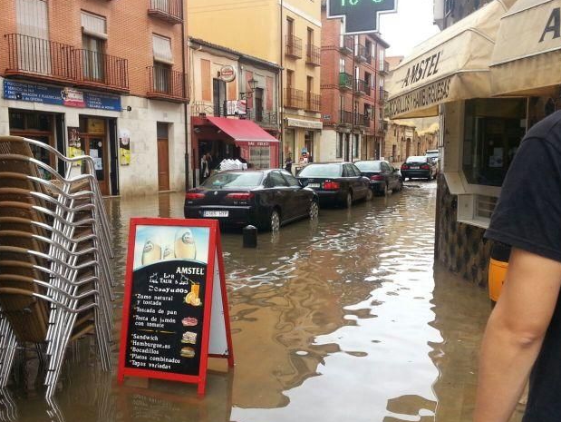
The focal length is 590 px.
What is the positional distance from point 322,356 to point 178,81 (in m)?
21.4

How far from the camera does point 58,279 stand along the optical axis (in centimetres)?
377

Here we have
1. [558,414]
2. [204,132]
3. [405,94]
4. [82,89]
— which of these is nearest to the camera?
[558,414]

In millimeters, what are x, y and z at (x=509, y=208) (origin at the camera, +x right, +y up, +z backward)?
(506, 6, -1295)

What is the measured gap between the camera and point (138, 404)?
12.4ft

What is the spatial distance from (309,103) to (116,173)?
65.3 feet

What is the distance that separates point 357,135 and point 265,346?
45.3m

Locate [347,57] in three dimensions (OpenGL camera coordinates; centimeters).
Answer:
(520, 1184, -4574)

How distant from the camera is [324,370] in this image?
4.34 metres

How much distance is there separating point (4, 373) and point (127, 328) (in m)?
0.84

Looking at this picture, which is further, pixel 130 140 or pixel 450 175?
pixel 130 140

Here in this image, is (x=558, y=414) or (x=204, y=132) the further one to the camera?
(x=204, y=132)

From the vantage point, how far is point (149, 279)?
13.4 feet

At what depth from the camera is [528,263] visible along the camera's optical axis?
1.28m

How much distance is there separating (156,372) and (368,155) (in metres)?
50.6

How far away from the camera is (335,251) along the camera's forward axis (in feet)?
31.3

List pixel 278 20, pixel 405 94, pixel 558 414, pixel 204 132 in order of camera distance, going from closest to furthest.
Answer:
pixel 558 414, pixel 405 94, pixel 204 132, pixel 278 20

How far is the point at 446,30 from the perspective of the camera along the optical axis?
21.2 feet

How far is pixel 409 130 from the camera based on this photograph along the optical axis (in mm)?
66158

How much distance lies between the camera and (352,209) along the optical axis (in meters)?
16.8

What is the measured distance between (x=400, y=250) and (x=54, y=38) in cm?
1433

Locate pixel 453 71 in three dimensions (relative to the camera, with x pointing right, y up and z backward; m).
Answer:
(1.57, 1.27, -5.36)

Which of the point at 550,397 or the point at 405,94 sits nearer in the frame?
the point at 550,397
